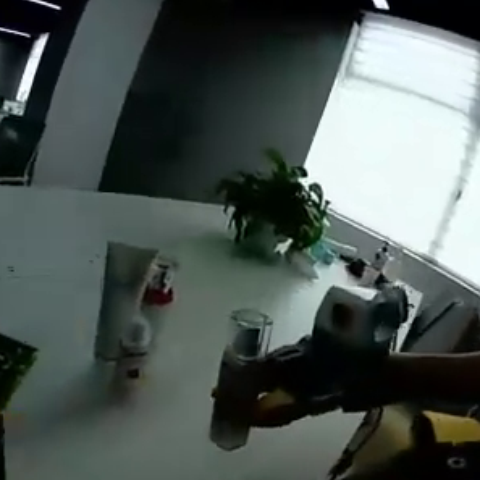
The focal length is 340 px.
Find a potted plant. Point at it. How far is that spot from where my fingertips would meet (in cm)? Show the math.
Where the fingertips would meet: pixel (205, 397), depth ~ 12.4 cm
Potted plant: pixel (272, 204), depth ~ 113.6 cm
Ahead = object depth - fingertip depth = 113.6 - 12.4 = 101.2 cm
Right of the fingertips ~ 20.7 cm
Down from the fingertips ~ -25.8 cm
Distance = sqrt(ahead**2 + right**2 + down**2) = sqrt(101.2**2 + 20.7**2 + (-25.8)**2) = 106.5 cm
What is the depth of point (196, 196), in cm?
323.8
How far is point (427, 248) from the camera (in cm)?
211.8
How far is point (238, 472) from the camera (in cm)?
33.9
